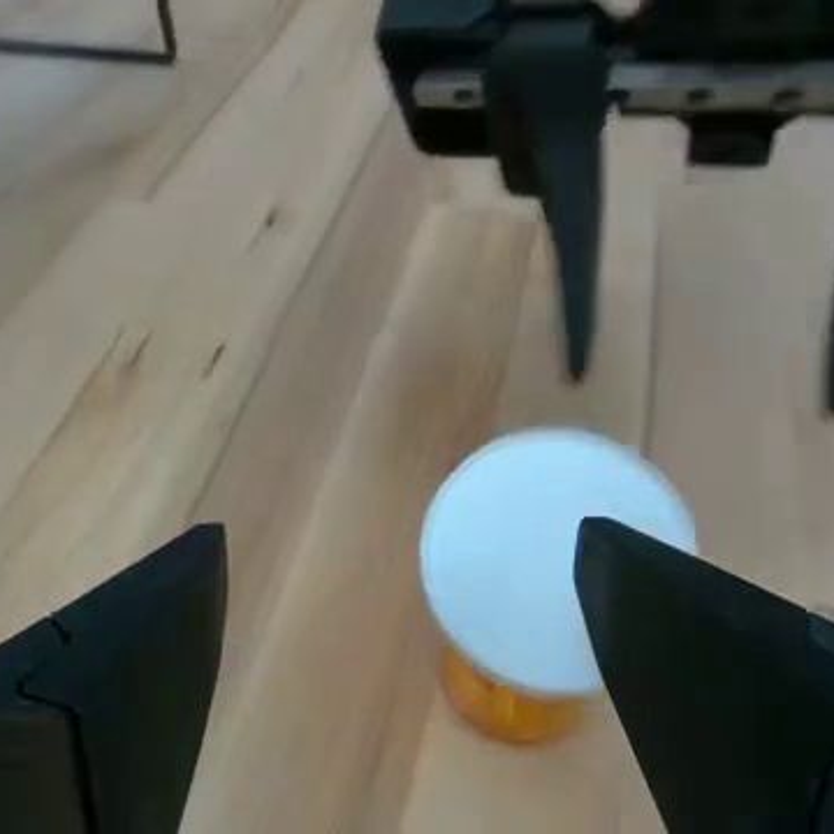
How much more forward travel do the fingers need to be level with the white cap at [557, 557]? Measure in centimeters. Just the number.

1.6

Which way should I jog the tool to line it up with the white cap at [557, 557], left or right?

right

